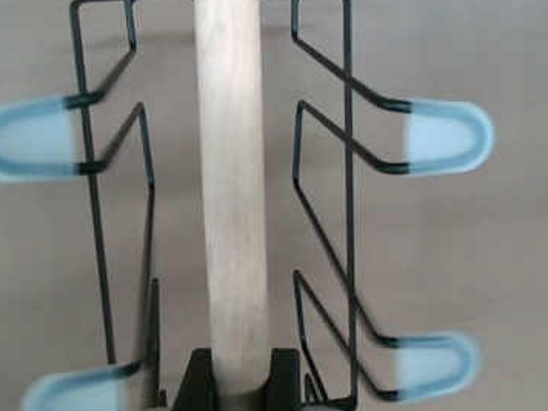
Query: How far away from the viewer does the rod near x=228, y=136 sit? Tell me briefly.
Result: The range from the camera to the rod near x=228, y=136 is 12.7 cm.
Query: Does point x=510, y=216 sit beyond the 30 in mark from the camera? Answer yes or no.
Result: no
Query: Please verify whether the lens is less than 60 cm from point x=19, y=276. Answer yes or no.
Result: yes
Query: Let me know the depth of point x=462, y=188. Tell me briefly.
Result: Looking through the camera, point x=462, y=188 is about 40.1 cm away.
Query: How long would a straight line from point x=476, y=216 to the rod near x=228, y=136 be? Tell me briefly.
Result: The straight-line distance between point x=476, y=216 and the rod near x=228, y=136 is 31.6 cm.
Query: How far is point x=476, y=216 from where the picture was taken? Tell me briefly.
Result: In camera coordinates, point x=476, y=216 has a depth of 40.6 cm.
